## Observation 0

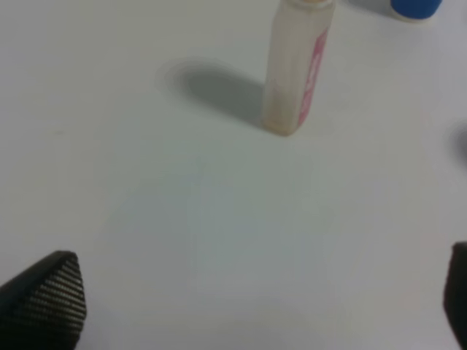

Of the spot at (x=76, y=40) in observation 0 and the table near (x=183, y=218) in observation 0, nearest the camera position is the table near (x=183, y=218) in observation 0.
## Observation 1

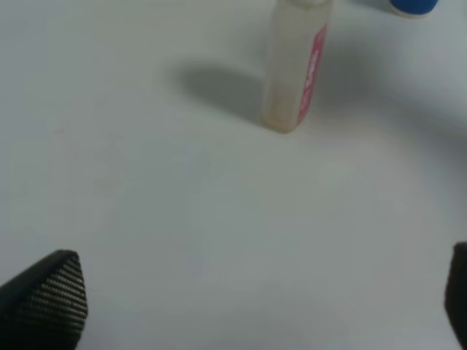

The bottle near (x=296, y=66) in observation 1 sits 31.3 cm from the camera.
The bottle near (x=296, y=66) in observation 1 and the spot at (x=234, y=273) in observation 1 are 14.9 cm apart.
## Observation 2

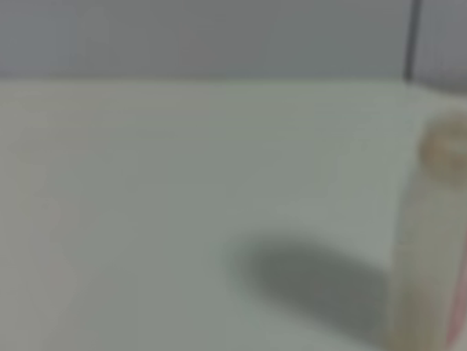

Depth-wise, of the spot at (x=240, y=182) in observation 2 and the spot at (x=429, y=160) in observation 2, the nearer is the spot at (x=429, y=160) in observation 2.
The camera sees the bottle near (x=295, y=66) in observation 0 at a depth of 31.2 cm.
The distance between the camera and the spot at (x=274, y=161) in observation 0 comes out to 34.8 cm.
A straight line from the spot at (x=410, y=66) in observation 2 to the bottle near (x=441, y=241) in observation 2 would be 29.3 cm long.
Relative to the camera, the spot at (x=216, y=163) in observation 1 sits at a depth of 34.4 cm.
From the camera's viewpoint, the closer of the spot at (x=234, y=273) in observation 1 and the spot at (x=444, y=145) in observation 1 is the spot at (x=234, y=273) in observation 1.
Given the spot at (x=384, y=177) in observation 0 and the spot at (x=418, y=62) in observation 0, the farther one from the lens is the spot at (x=418, y=62) in observation 0.
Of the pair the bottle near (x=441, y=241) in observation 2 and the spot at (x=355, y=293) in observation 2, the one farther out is the spot at (x=355, y=293) in observation 2.
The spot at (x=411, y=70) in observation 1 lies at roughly 42.3 cm from the camera.
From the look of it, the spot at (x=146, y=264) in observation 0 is 28.8 cm from the camera.
